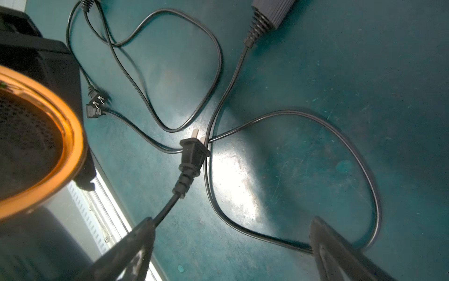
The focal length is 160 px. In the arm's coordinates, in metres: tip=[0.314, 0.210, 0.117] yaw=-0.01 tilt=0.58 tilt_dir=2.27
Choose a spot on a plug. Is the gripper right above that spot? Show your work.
Plug: pixel (190, 171)
Spot straight below the gripper: (265, 178)
Error right in the picture ≈ -0.051 m
Error up in the picture ≈ 0.019 m
Picture right, in the arm's axes = (cos(yaw), sin(yaw)) = (cos(-0.01), sin(-0.01)) = (1.000, -0.010)
Picture up, in the arm's axes = (-sin(yaw), cos(yaw)) = (0.010, 1.000)
Move = error right × picture right + error up × picture up = -0.051 × (1.000, -0.010) + 0.019 × (0.010, 1.000) = (-0.051, 0.020) m
New position = tip + move = (0.314, 0.210) + (-0.051, 0.020) = (0.263, 0.230) m
Distance to move = √((-0.051)² + 0.020²) = 0.055 m
Lined up (within 0.02 m)? 0.055 ≥ 0.02, so no
